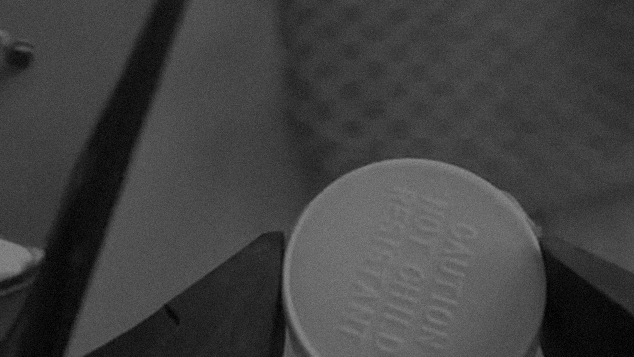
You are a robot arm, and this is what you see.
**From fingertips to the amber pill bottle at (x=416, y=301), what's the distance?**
about 1.8 cm

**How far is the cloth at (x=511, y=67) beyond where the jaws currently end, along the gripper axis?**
about 19.4 cm

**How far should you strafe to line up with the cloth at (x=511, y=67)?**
right 6.6 cm

